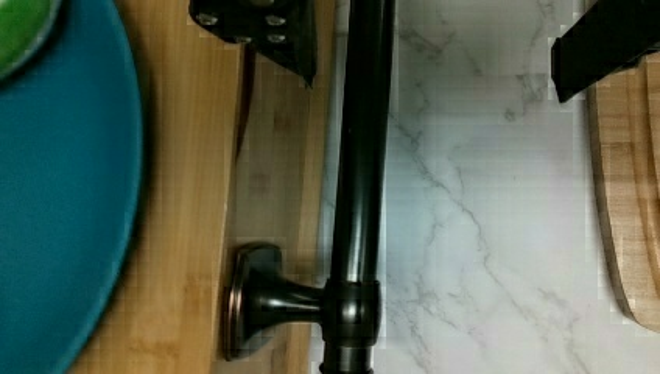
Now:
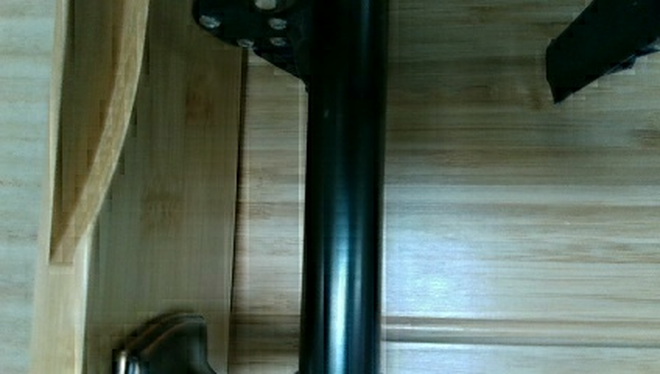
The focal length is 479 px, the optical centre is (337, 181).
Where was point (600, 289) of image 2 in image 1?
out of view
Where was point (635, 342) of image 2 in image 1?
out of view
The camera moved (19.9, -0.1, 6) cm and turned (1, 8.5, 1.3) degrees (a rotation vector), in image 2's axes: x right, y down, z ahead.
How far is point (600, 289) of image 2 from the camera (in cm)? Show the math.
In image 1: out of view, so can't triangulate
Depth: about 18.7 cm
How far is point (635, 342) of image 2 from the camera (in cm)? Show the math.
In image 1: out of view, so can't triangulate
Depth: about 18.5 cm
